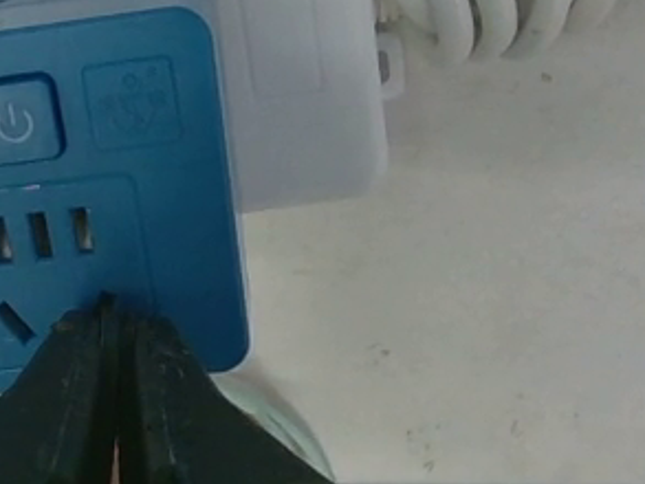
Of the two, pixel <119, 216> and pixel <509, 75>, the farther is pixel <509, 75>.
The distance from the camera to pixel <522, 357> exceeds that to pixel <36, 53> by 5.2 inches.
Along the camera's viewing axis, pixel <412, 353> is 10.1 inches out.
